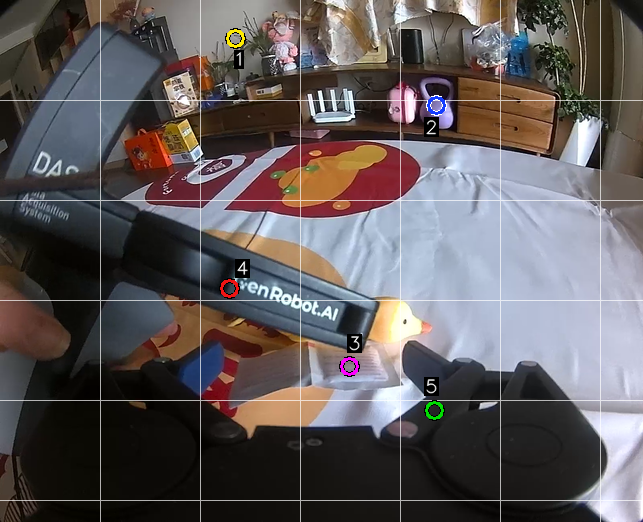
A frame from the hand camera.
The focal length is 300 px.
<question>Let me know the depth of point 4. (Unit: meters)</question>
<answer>0.082 meters</answer>
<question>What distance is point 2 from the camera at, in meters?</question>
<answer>1.196 meters</answer>
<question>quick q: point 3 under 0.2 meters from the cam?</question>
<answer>yes</answer>
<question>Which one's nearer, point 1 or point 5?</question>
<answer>point 5</answer>
